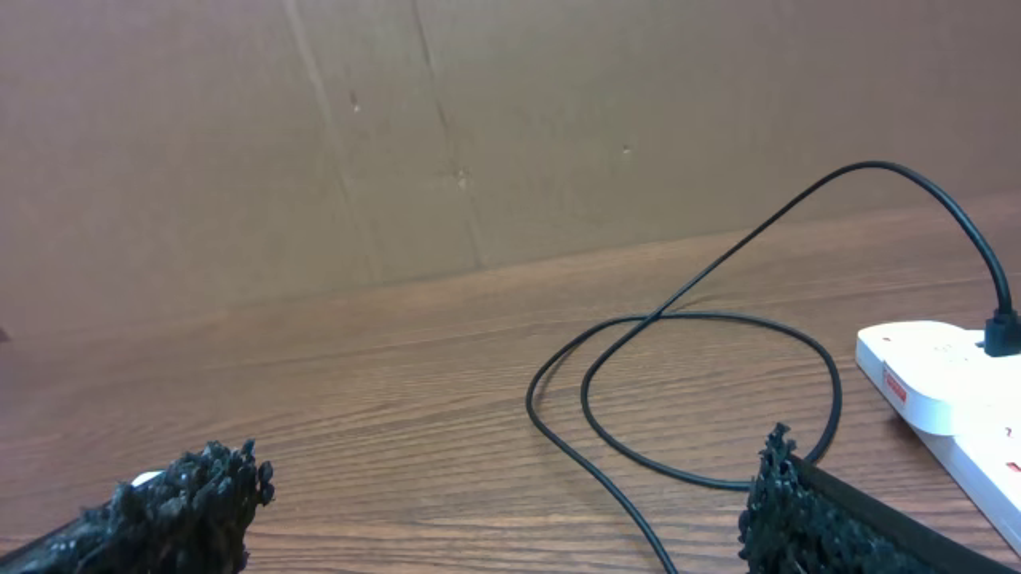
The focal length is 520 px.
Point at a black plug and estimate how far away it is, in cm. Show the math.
Position in the image: (1001, 345)
Edges: (1002, 311), (1002, 356)
Size in the image = 356 - 311 = 45 px
Real size ≈ 2.3 cm
Distance = focal length · real size / size in the image = 520 · 2.3 / 45 = 26.6 cm
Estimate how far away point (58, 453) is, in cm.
49.9
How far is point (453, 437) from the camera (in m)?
0.388
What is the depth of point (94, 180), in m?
0.699
